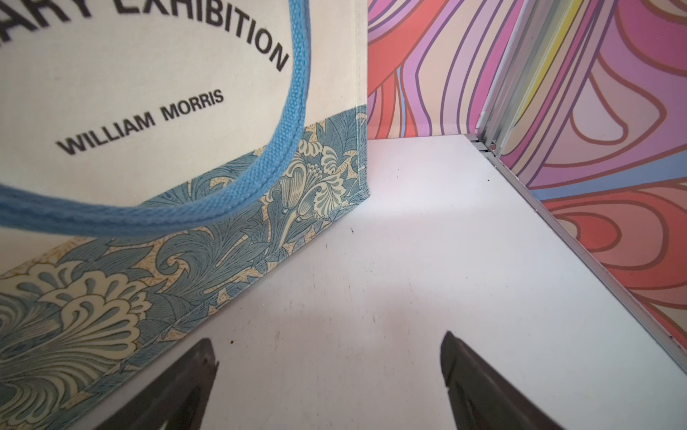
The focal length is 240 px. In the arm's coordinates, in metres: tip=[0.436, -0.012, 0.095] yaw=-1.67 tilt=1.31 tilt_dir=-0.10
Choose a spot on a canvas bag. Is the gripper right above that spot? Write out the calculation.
Canvas bag: pixel (120, 129)
Spot straight below the gripper: (334, 410)
Gap right in the image ≈ -0.098 m
Gap up in the image ≈ 0.069 m
Image right, in the arm's axes = (cos(yaw), sin(yaw)) = (cos(-1.67), sin(-1.67)) = (-0.099, -0.995)
Image up, in the arm's axes = (-sin(yaw), cos(yaw)) = (0.995, -0.099)
Move = gap right × image right + gap up × image up = -0.098 × (-0.099, -0.995) + 0.069 × (0.995, -0.099) = (0.078, 0.091) m
New position = tip + move = (0.436, -0.012) + (0.078, 0.091) = (0.514, 0.079) m
Length of the move = √(0.078² + 0.091²) = 0.120 m
Lined up (within 0.02 m)? 0.120 ≥ 0.02, so no
